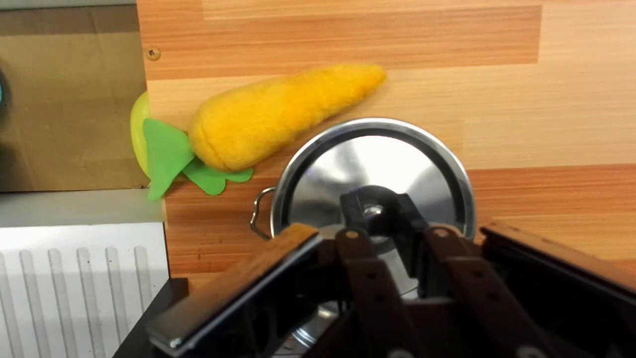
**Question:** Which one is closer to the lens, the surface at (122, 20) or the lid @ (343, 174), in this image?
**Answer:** the lid @ (343, 174)

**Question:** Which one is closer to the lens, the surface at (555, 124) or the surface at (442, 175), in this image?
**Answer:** the surface at (442, 175)

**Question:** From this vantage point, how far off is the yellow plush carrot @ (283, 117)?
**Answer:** 18.5 cm

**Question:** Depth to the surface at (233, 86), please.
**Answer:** 21.4 cm

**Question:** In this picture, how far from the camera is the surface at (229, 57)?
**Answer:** 21.1 cm

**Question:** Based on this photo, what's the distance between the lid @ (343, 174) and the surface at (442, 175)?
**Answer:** 4.9 cm

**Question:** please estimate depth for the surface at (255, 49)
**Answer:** 21.1 cm

